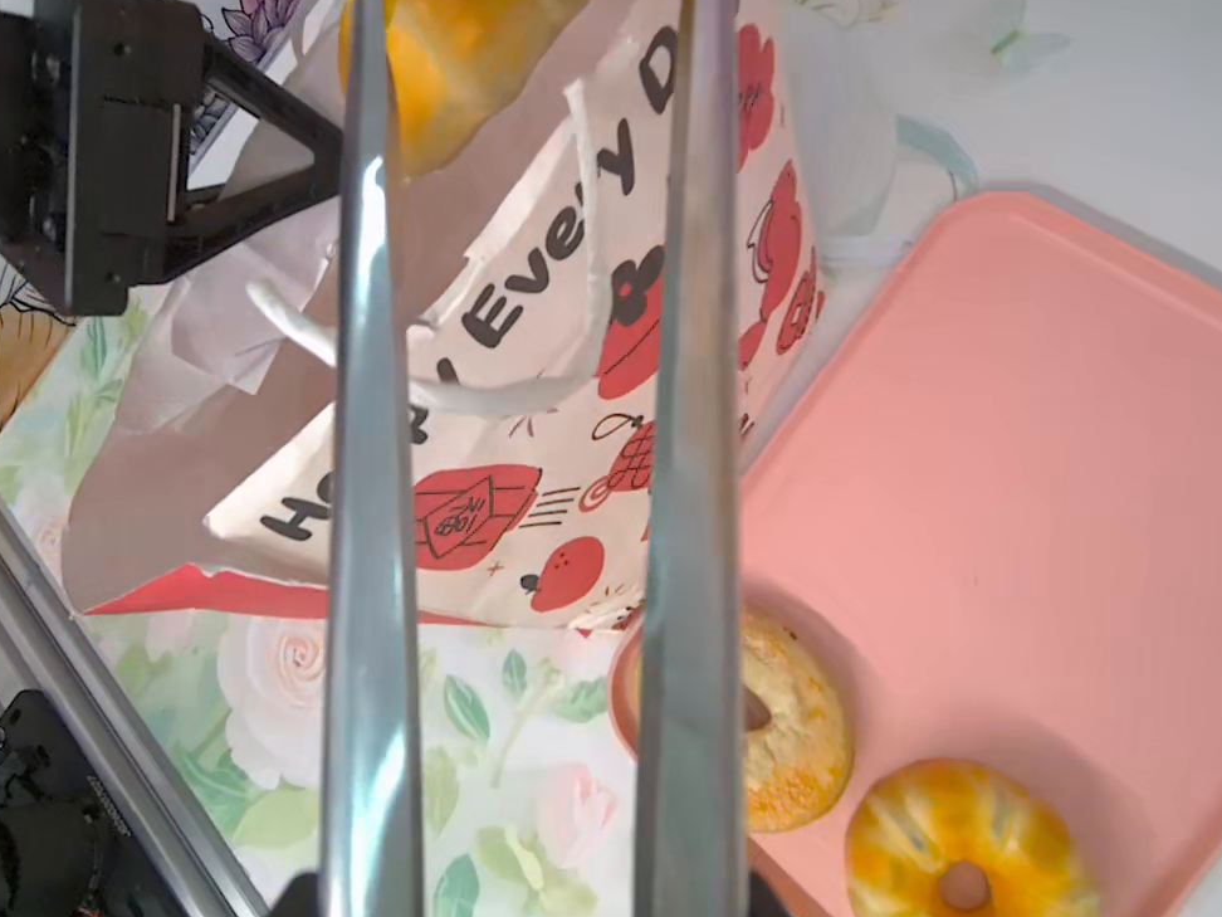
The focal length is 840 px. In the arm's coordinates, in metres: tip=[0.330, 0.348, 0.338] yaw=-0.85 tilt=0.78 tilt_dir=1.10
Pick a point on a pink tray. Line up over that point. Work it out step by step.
Pink tray: at (1104, 518)
Going straight down, the gripper lands at: (530, 901)
Offset right in the picture ≈ 0.139 m
Offset up in the picture ≈ 0.078 m
Picture right, in the arm's axes = (cos(yaw), sin(yaw)) = (cos(-0.85), sin(-0.85)) = (0.660, -0.751)
Picture up, in the arm's axes = (-sin(yaw), cos(yaw)) = (0.751, 0.660)
Move = offset right * picture right + offset up * picture up = 0.139 * (0.660, -0.751) + 0.078 * (0.751, 0.660) = (0.150, -0.053) m
New position = tip + move = (0.330, 0.348) + (0.150, -0.053) = (0.480, 0.295) m
Length of the move = sqrt(0.150^2 + (-0.053)^2) = 0.159 m
Already lined up (within 0.02 m)? 0.159 >= 0.02, so no
